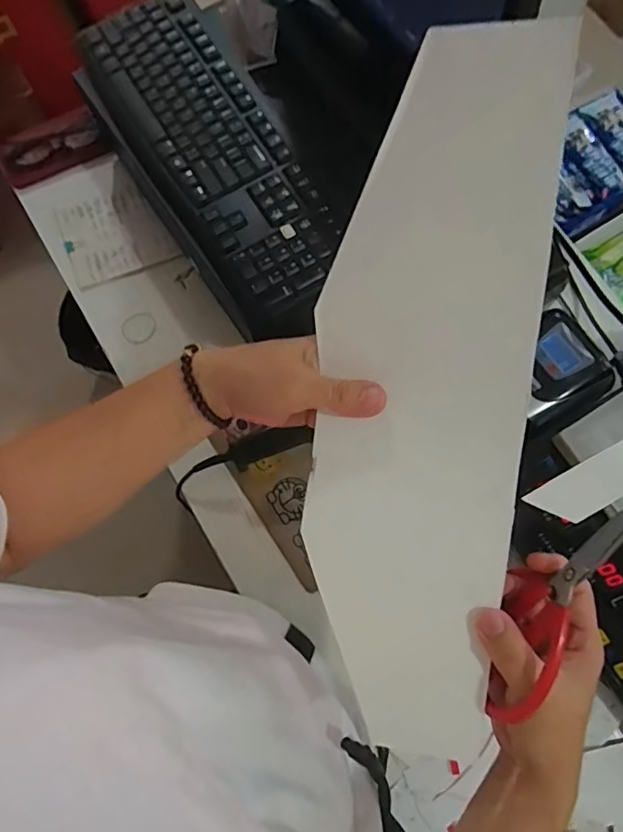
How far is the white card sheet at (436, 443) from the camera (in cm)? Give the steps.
Endpoints: (469, 24), (374, 745)
Physical span ≈ 41.5 cm
Span in the image = √((469 - 374)² + (745 - 24)²) = 727 px
Focal length ≈ 520 px
Distance from the camera = focal length × physical span / span in the image = 520 × 41.5 / 727 = 29.7 cm
